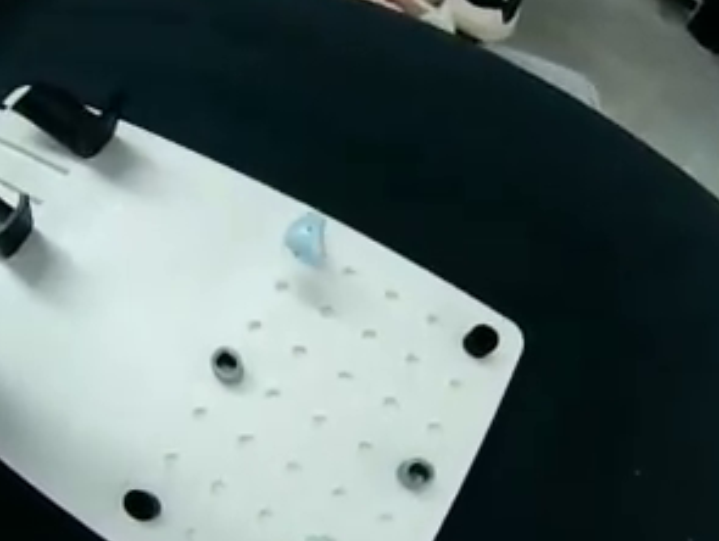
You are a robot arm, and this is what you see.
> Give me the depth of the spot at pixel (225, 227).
~215 millimeters
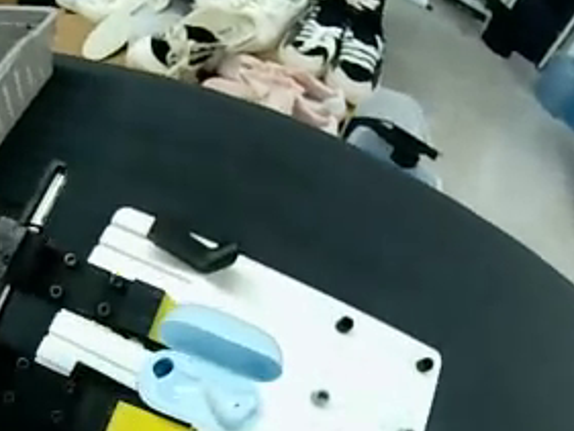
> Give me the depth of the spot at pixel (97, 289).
~152 millimeters
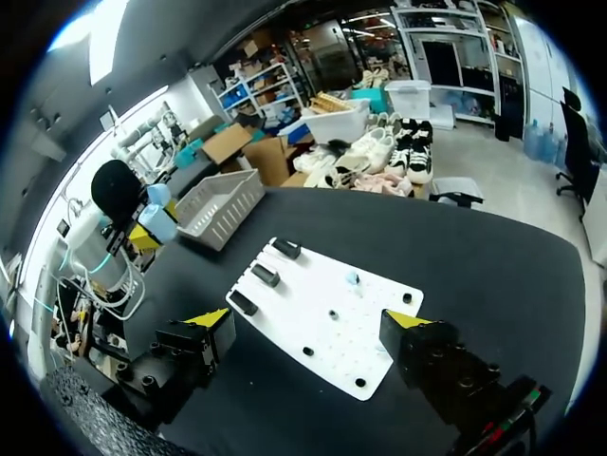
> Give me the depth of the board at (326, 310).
~266 millimeters
